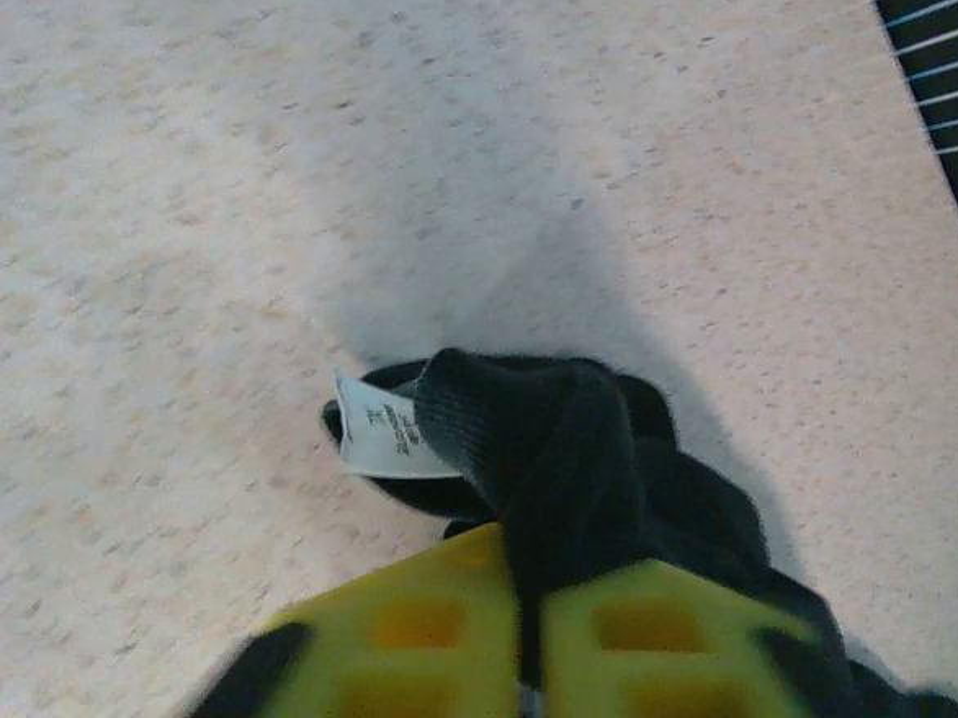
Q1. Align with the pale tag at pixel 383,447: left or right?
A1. left

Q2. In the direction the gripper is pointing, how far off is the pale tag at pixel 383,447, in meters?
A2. roughly 0.092 m

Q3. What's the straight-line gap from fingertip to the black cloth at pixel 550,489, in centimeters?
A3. roughly 2.0 cm

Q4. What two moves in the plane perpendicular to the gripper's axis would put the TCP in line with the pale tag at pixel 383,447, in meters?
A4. 0.047 m left and 0.052 m down

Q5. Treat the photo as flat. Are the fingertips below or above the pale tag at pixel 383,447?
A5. below

